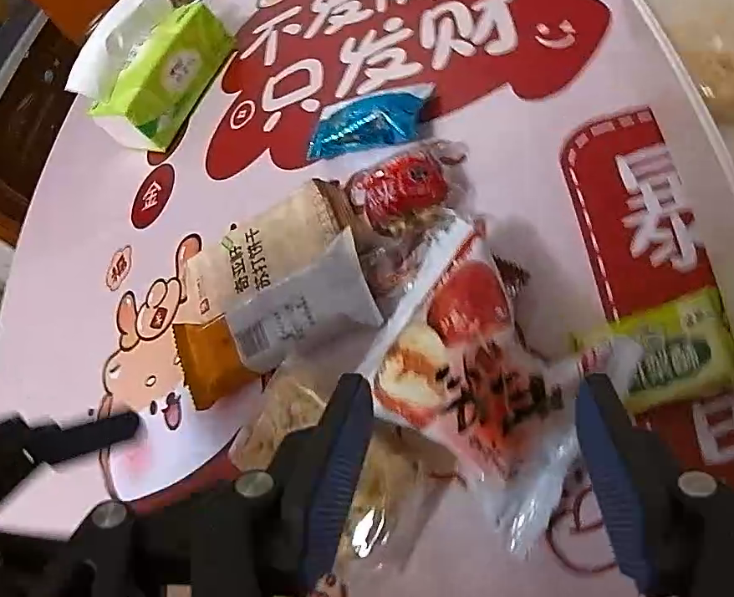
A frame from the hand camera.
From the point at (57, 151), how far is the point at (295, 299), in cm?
56.1

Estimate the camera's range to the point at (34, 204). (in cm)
57.2

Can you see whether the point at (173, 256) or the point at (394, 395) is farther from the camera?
point at (173, 256)

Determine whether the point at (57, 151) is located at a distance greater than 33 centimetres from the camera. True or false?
True.

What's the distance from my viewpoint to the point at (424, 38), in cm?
33.4

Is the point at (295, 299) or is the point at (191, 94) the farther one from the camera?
point at (191, 94)

